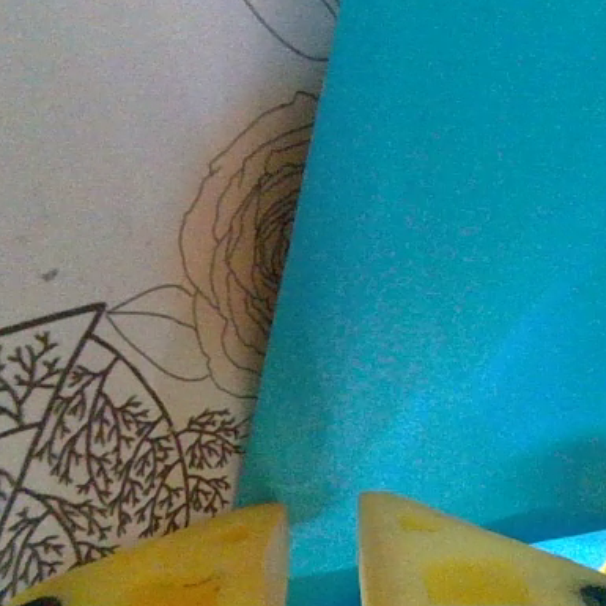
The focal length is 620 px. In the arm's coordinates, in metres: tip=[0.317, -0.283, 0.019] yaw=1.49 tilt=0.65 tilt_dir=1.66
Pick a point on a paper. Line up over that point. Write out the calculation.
Paper: pixel (490, 236)
Where the gripper would land: (313, 518)
Gap right in the picture ≈ 0.034 m
Gap up in the picture ≈ 0.040 m
Picture right, in the arm's axes = (cos(yaw), sin(yaw)) = (cos(1.49), sin(1.49)) = (0.081, 0.997)
Picture up, in the arm's axes = (-sin(yaw), cos(yaw)) = (-0.997, 0.081)
Move = gap right × picture right + gap up × picture up = 0.034 × (0.081, 0.997) + 0.040 × (-0.997, 0.081) = (-0.037, 0.037) m
New position = tip + move = (0.317, -0.283) + (-0.037, 0.037) = (0.280, -0.246) m
Length of the move = √((-0.037)² + 0.037²) = 0.052 m
Lined up to begin with (within 0.02 m)? 0.052 ≥ 0.02, so no
